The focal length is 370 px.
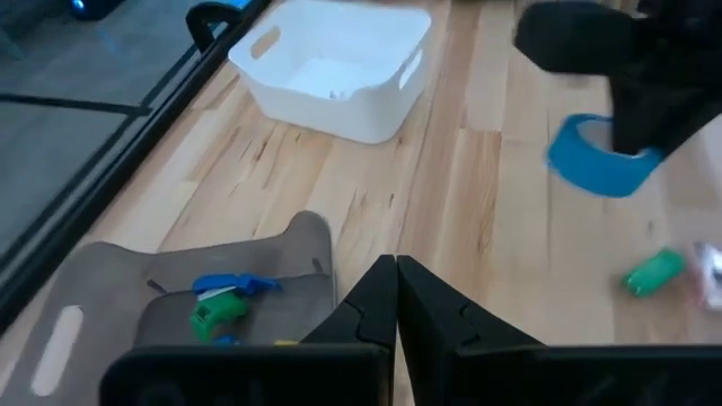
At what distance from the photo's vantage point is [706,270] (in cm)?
25.7

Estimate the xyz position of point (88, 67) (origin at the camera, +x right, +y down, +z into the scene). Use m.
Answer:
(-1.870, -0.950, 2.458)

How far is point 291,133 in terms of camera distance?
0.426 m

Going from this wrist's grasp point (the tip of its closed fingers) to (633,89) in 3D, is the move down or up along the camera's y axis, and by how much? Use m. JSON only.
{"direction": "up", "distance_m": 0.085}

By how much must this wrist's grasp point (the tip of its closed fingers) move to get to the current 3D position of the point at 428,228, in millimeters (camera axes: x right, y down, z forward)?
(47, 0, 216)

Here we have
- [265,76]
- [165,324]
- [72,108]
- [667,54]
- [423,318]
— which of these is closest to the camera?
[423,318]

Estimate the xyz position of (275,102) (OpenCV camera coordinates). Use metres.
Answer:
(-0.098, -0.117, 0.410)

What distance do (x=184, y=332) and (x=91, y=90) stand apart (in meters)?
2.656

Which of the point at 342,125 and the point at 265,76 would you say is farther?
the point at 265,76

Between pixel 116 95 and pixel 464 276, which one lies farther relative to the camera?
pixel 116 95

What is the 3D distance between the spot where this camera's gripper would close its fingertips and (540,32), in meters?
0.162

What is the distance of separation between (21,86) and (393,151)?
10.418ft

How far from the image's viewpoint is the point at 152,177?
41.7cm

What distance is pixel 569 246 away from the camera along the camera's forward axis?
29.6cm

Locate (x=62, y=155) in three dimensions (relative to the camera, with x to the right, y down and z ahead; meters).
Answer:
(-1.608, -0.276, 1.932)

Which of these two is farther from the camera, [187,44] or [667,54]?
[187,44]

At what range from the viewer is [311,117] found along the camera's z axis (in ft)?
1.318

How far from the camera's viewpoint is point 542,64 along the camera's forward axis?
19.2 centimetres

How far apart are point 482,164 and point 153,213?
343 mm

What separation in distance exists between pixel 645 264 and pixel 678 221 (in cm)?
6.9

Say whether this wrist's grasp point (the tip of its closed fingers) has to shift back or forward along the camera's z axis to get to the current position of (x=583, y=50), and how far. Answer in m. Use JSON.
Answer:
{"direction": "forward", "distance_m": 0.072}

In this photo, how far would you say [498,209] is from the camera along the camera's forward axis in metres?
0.327

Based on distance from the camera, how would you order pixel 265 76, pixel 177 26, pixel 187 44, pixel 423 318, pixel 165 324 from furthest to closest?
pixel 177 26, pixel 187 44, pixel 265 76, pixel 165 324, pixel 423 318

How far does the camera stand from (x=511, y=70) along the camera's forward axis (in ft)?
1.430

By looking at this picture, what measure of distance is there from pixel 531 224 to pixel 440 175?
9.5cm

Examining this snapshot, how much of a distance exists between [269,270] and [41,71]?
3247 millimetres

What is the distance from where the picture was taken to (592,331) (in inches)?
10.10
